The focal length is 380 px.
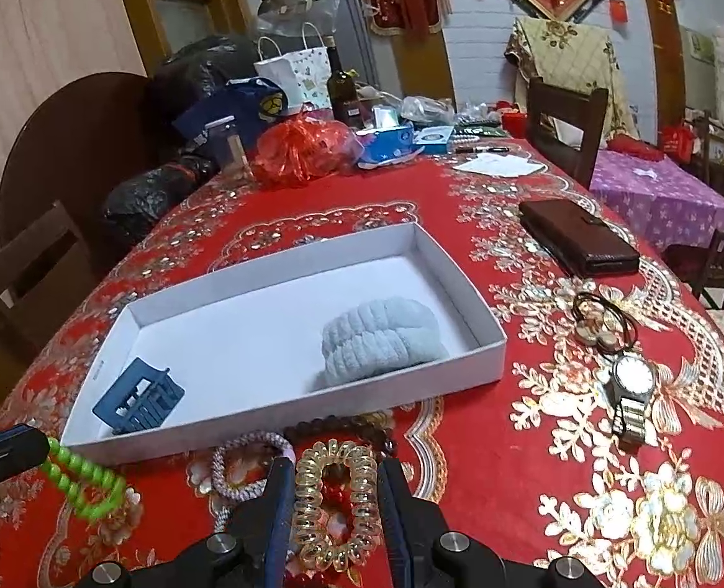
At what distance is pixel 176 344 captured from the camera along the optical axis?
347mm

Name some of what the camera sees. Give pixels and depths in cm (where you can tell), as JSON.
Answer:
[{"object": "bottle", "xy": [343, 87], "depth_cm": 93.1}, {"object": "clear gold spiral band", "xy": [334, 512]}, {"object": "wristwatch", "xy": [632, 388], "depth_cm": 20.2}, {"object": "brown wallet", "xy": [577, 236], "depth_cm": 36.4}]

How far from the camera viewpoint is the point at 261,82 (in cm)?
84.2

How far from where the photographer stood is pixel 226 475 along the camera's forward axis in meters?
0.213

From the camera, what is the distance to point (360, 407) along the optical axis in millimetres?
233

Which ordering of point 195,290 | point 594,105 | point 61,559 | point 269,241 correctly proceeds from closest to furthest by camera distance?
point 61,559 < point 195,290 < point 269,241 < point 594,105

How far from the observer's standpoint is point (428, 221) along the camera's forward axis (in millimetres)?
484

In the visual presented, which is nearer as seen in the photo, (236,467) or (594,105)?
(236,467)

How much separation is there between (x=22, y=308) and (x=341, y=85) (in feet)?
3.190

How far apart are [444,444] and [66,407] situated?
0.370 meters

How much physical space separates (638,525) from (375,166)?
0.708 meters

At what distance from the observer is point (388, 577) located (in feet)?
0.484

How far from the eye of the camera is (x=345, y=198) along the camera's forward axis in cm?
61.9

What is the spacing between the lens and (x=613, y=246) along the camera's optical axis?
1.117 feet

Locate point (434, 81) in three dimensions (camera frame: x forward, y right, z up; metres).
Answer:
(2.441, 0.539, 1.565)

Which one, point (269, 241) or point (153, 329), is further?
point (269, 241)

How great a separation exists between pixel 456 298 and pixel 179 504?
26.2 centimetres

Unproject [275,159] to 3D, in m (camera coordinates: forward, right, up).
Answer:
(0.764, -0.174, 0.290)
